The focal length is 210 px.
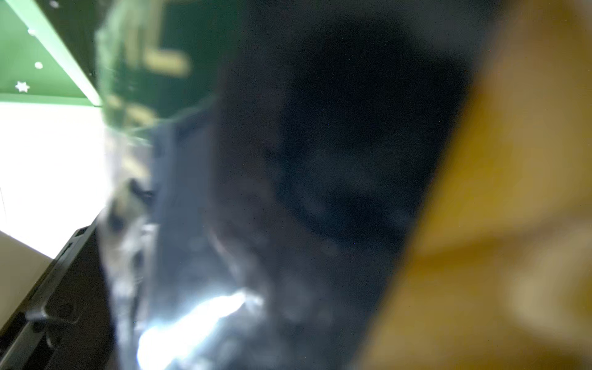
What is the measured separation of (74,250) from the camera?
13.1 centimetres

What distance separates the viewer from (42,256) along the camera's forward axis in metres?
0.13

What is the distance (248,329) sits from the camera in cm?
8.1

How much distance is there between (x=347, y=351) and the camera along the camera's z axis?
0.06m

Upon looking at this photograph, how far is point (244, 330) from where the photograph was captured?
0.08m
